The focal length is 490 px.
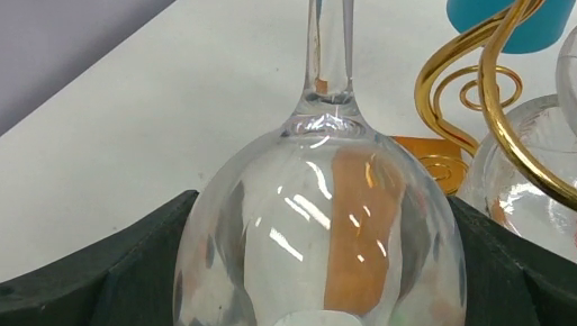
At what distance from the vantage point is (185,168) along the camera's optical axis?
1.712ft

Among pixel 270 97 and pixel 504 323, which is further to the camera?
pixel 270 97

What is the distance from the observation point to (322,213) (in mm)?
92

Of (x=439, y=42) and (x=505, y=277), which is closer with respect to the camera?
(x=505, y=277)

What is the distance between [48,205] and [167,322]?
0.462 m

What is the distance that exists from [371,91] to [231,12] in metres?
0.222

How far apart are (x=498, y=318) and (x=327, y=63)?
61 millimetres

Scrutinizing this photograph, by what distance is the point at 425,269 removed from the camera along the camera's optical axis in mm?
92

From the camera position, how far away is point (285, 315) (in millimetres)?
88

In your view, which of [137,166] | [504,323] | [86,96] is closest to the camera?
[504,323]

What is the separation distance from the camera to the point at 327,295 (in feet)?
0.288

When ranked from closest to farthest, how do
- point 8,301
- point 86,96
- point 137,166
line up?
point 8,301
point 137,166
point 86,96

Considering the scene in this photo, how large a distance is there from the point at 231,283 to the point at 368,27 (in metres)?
0.538

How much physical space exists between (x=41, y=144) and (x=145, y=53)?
0.159 m

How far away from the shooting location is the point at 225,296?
0.091 meters

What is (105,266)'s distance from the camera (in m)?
0.092

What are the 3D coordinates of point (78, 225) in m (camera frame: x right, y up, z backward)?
(-0.208, -0.062, -0.507)

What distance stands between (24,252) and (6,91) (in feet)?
0.623

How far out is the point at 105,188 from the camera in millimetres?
523

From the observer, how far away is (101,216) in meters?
0.508

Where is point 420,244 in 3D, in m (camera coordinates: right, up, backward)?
(0.026, -0.016, -0.093)

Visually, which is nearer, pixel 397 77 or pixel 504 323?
pixel 504 323

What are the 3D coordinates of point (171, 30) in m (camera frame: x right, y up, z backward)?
(-0.147, 0.168, -0.627)
